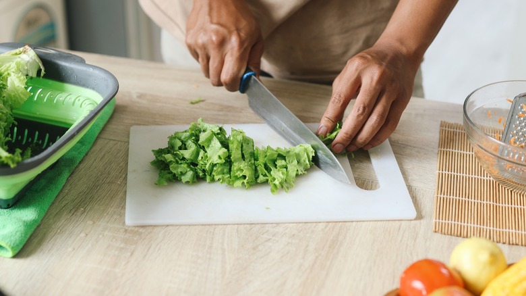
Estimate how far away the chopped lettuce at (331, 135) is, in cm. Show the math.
Opposite edges: (320, 140), (342, 122)
Actual size ≈ 6.6 cm
Size in the image = √((342 − 320)² + (140 − 122)²) = 28 px
Focal length ≈ 530 px
Distance = focal length × actual size / size in the image = 530 × 6.6 / 28 = 124.9 cm
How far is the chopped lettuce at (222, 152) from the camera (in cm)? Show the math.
Opposite edges: (152, 150), (313, 161)
Actual size ≈ 34.8 cm
Size in the image = √((313 − 152)² + (161 − 150)²) = 161 px
Distance = focal length × actual size / size in the image = 530 × 34.8 / 161 = 114.6 cm
